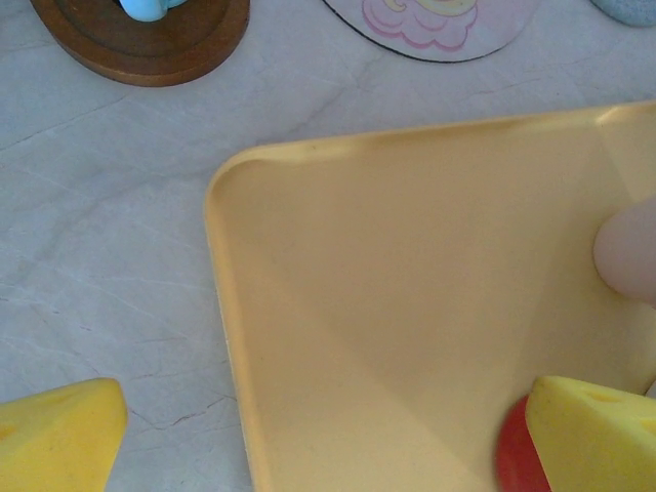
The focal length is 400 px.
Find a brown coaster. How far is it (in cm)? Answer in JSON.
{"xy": [174, 50], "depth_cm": 21.0}
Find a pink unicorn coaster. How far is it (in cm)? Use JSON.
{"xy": [424, 30], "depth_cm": 25.1}
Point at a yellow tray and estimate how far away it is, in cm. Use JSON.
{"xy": [406, 274], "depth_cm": 23.0}
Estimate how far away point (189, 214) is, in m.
0.210
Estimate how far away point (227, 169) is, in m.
0.202
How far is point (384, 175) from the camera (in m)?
0.233
